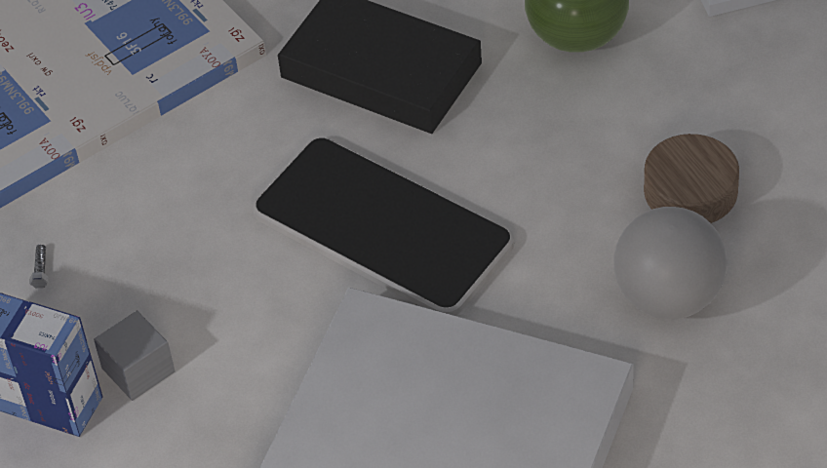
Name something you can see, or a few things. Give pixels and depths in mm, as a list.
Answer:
- bolt (39,268): 1348 mm
- box (381,60): 1412 mm

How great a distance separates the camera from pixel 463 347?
1.273m

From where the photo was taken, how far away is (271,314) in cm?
132.6

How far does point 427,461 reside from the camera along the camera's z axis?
1229mm

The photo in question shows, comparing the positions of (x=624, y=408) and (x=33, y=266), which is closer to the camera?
(x=624, y=408)

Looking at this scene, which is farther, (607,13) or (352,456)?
(607,13)

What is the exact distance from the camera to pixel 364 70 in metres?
1.408

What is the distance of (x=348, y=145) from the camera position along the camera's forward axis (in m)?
1.400

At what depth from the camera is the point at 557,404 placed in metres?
1.247

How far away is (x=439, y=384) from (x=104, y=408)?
0.186m

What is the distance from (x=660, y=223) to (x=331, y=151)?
21.9 cm

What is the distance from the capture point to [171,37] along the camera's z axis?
1.447 metres

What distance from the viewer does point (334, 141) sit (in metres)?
1.392

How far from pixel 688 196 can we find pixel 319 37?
250mm

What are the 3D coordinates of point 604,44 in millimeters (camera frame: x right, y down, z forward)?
(114, -114, 1420)

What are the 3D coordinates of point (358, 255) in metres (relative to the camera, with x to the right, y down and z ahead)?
(-0.031, 0.012, 1.338)

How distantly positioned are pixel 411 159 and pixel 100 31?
216mm
